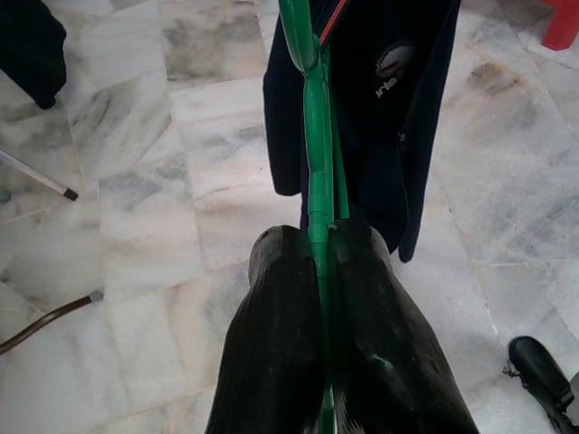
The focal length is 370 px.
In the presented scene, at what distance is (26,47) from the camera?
0.889 meters

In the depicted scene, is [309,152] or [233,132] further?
[233,132]

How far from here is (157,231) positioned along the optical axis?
3.054ft

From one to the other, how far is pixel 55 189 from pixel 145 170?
0.234 meters

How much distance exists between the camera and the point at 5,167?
3.533ft

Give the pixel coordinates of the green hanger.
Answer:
(312, 155)

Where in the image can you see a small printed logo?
(390, 65)

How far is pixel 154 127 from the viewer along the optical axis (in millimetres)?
1029

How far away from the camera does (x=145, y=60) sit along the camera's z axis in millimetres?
1112

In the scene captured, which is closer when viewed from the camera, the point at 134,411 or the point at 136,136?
the point at 134,411

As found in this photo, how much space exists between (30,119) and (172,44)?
19.55 inches

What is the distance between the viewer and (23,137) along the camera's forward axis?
1.102 meters

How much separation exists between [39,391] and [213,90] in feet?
2.877

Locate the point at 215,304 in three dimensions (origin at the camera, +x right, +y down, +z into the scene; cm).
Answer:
(-18.4, 20.4, 85.4)

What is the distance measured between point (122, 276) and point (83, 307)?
0.124 meters

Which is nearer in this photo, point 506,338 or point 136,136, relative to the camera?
point 506,338

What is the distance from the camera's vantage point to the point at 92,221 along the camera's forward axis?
972 mm

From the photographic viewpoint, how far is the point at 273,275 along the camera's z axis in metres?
0.070

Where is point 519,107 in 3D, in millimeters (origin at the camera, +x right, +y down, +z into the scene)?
(555, -272, 902)
